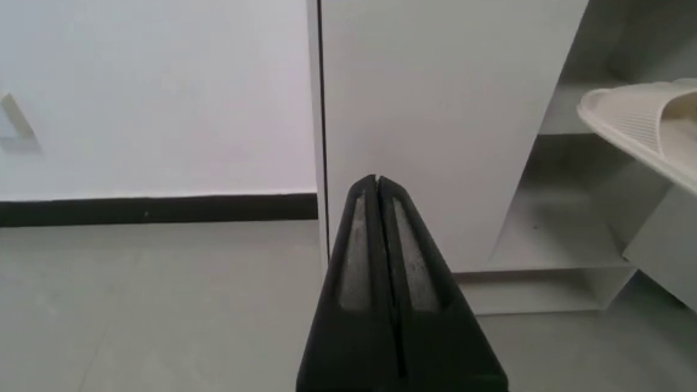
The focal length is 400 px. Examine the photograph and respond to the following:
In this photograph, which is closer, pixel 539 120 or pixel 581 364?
pixel 539 120

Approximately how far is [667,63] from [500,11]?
385 millimetres

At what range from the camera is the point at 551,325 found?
755mm

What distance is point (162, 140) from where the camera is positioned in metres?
0.78

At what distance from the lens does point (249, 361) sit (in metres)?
0.68

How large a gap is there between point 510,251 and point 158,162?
70.7cm

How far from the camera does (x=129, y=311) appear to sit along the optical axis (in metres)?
0.74

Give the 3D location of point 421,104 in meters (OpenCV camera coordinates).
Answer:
(0.083, -0.104, 0.455)

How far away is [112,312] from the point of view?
740 millimetres

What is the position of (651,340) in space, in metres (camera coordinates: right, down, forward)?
(0.574, 0.274, 0.737)

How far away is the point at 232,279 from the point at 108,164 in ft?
1.15

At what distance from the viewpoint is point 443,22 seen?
400 millimetres

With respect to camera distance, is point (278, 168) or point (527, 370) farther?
point (278, 168)

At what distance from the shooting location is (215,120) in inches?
30.05

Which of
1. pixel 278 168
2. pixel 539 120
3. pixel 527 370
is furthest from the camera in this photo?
pixel 278 168

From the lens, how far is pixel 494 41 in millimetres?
416

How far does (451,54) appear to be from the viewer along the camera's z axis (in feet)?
1.38

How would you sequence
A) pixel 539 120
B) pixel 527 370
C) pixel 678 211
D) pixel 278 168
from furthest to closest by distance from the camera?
pixel 278 168, pixel 527 370, pixel 678 211, pixel 539 120

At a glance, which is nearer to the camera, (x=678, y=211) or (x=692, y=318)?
(x=678, y=211)

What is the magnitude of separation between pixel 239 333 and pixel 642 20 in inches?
34.18

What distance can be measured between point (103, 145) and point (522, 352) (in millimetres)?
903

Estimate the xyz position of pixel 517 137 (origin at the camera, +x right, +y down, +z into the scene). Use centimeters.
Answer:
(21.0, -7.3, 49.4)

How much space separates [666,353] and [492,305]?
0.32m
